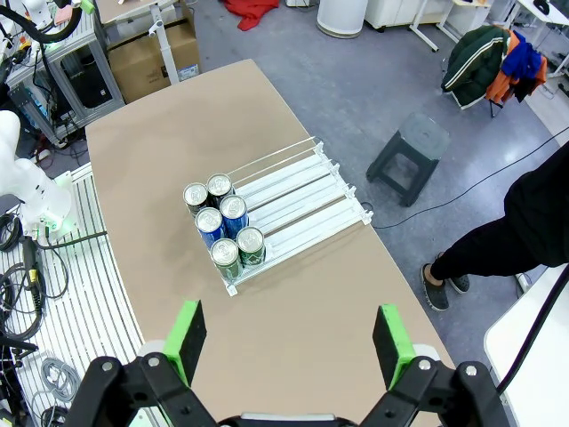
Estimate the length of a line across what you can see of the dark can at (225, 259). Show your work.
Physical span ≈ 4.6 cm
Edges: (216, 264), (238, 253)
Apparent span = √((238 − 216)² + (264 − 253)²) = 25 px
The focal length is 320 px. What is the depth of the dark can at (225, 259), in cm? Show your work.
Distance = focal length × physical span ÷ apparent span = 320 × 4.6 ÷ 25 = 58.9 cm
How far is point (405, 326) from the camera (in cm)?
67.2
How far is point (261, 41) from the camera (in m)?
2.28
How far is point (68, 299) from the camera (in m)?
0.78
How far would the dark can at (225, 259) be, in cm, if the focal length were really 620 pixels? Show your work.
Distance = focal length × physical span ÷ apparent span = 620 × 4.6 ÷ 25 = 114.1 cm
